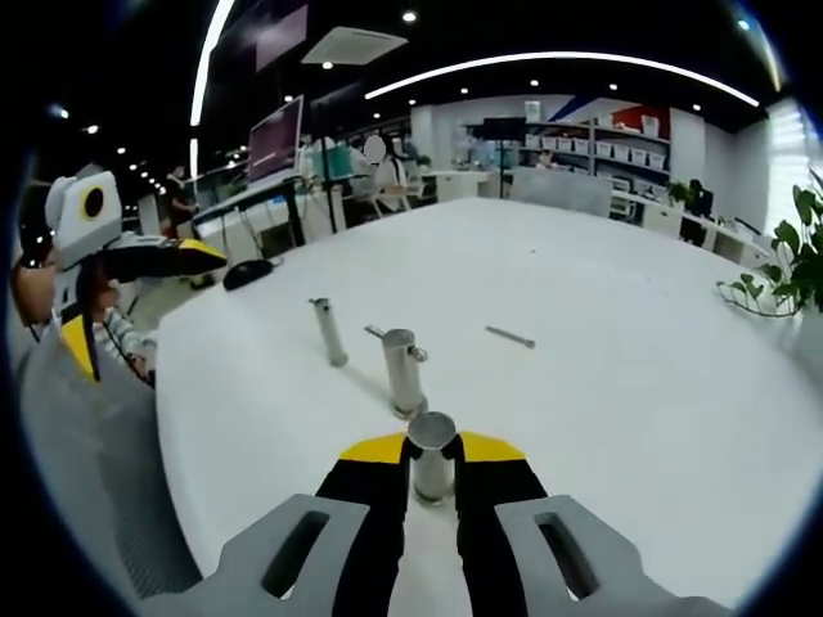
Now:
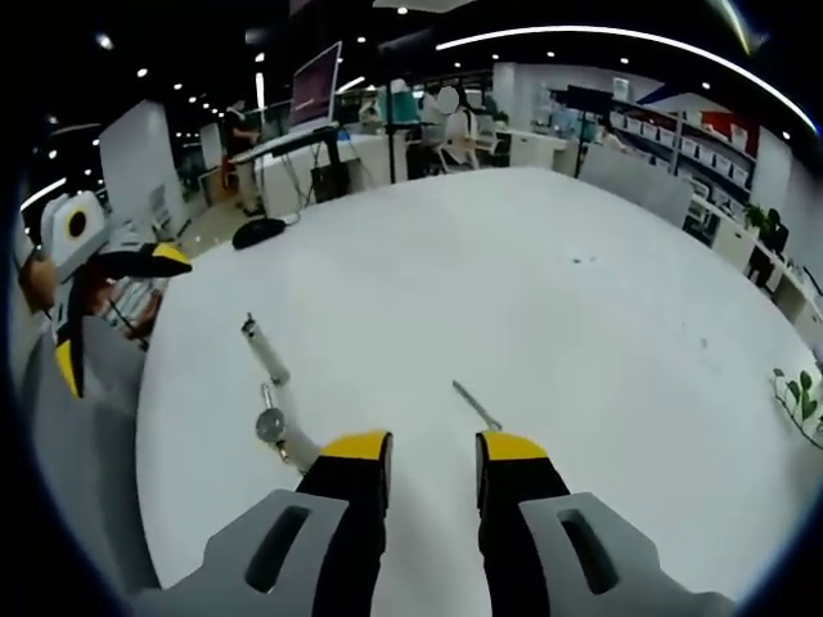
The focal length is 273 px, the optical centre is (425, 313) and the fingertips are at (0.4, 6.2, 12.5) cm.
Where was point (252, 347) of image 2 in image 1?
[320, 326]
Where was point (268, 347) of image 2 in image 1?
[333, 326]
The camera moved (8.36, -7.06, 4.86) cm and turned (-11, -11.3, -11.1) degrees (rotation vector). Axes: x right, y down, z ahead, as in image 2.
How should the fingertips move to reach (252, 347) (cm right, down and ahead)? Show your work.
Same point in image 1: (320, 326)
Lens distortion: too large to triangulate
Depth by eye ≈ 16.9 cm
Right of the camera ≈ -12.6 cm
Down from the camera ≈ 2.5 cm
From the fingertips = (right, down, depth) - fingertips = (-12.6, 2.5, 16.9) - (0.4, 6.2, 12.5) = (-13.0, -3.7, 4.4) cm
Is that point where the fingertips would close? no
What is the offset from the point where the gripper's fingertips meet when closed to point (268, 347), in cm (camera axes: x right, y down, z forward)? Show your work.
Same point in image 1: (333, 326)
Lens distortion: too large to triangulate
Depth by eye ≈ 17.8 cm
Right of the camera ≈ -11.7 cm
Down from the camera ≈ 2.5 cm
From the fingertips = (right, down, depth) - fingertips = (-11.7, 2.5, 17.8) - (0.4, 6.2, 12.5) = (-12.1, -3.7, 5.3) cm
Is that point where the fingertips would close? no
